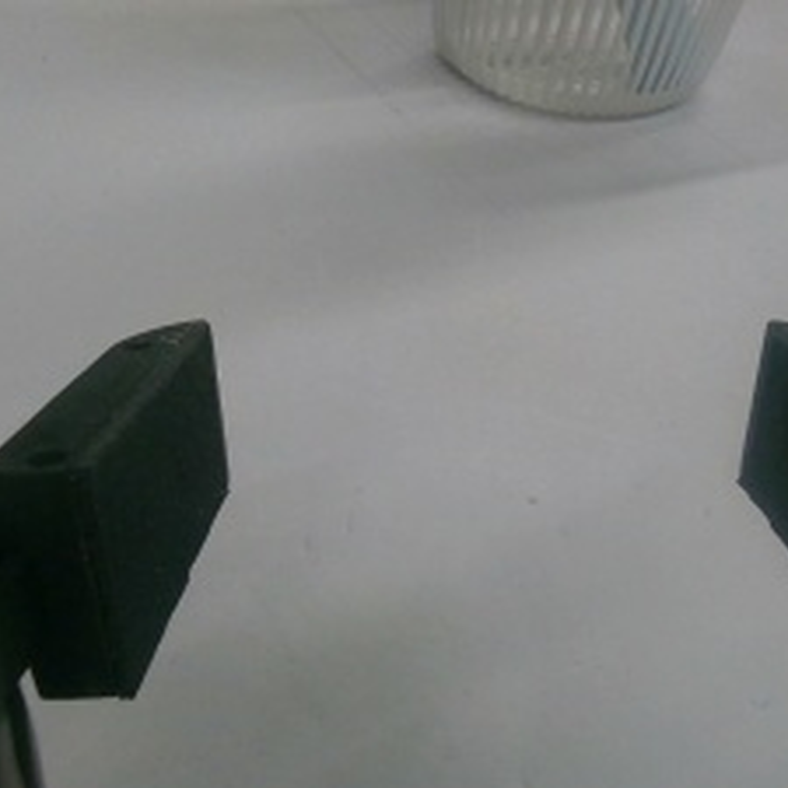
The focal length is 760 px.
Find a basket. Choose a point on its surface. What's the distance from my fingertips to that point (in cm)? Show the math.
Where the fingertips would meet: at (482, 387), depth ≈ 10.8 cm
Basket: at (590, 50), depth ≈ 28.4 cm
Forward = object depth - fingertip depth = 28.4 - 10.8 = 17.6 cm
Right of the fingertips ≈ 4.8 cm
Down from the fingertips ≈ -13.4 cm
Total distance = √(forward² + right² + down²) = √(17.6² + 4.8² + (-13.4)²) = 22.6 cm
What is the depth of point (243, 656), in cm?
14.0
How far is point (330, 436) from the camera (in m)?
0.179
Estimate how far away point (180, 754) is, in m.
0.128
